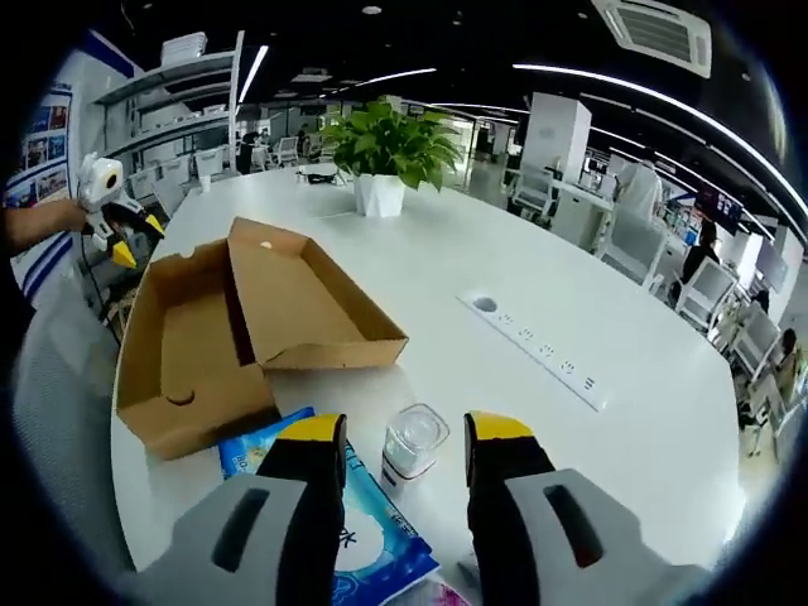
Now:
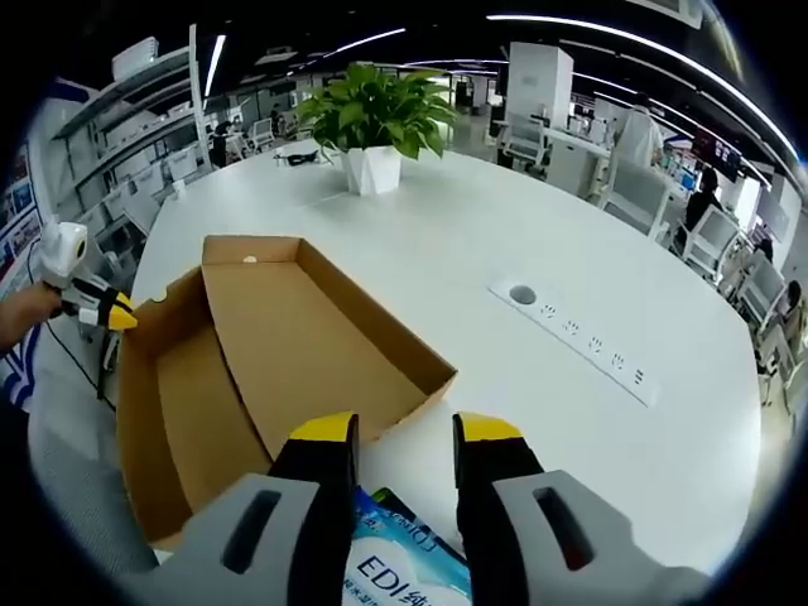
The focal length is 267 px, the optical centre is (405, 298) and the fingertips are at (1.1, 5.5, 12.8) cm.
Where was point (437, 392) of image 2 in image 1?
[389, 347]
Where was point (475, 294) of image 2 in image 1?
[444, 299]
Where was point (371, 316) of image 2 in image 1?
[354, 300]
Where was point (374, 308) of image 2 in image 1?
[357, 294]
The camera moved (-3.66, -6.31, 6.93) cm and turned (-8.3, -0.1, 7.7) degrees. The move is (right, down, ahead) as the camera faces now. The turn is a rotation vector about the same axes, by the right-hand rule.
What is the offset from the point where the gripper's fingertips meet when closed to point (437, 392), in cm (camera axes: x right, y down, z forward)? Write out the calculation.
Same point in image 1: (389, 347)
Lens distortion: small
Without the rotation = (389, 347) rotated by (8.3, 0.1, -7.7) degrees = (394, 310)
Disparity in y = 310 − 392 = -82 px
Pixels from centre = 310 − 298 = 12 px
Depth = (focal length × move down − pixels from centre × move ahead) ÷ disparity = (267 × (-6.31) − 12 × 6.93) ÷ (-82) = (-1684.77 − 83.16) ÷ (-82) = -1767.93 ÷ (-82) = 21.6 cm
Right of the camera ≈ 2.7 cm
Down from the camera ≈ 7.9 cm
From the fingertips = (right, down, depth) − fingertips = (2.7, 7.9, 21.6) − (1.1, 5.5, 12.8) = (1.6, 2.4, 8.8) cm
Would closing now pinch that exact spot? no
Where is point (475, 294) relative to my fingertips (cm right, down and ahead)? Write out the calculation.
Same point in image 1: (444, 299)
Lens distortion: small
Without the rotation = (444, 299) rotated by (8.3, 0.1, -7.7) degrees = (442, 255)
Disparity in y = 255 − 294 = -39 px
Pixels from centre = 255 − 298 = -43 px
Depth = (focal length × move down − pixels from centre × move ahead) ÷ disparity = (267 × (-6.31) − (-43) × 6.93) ÷ (-39) = (-1684.77 − (-297.99)) ÷ (-39) = -1386.78 ÷ (-39) = 35.6 cm
Right of the camera ≈ 9.6 cm
Down from the camera ≈ -0.6 cm
From the fingertips = (right, down, depth) − fingertips = (9.6, -0.6, 35.6) − (1.1, 5.5, 12.8) = (8.5, -6.1, 22.8) cm
Would closing now pinch that exact spot? no
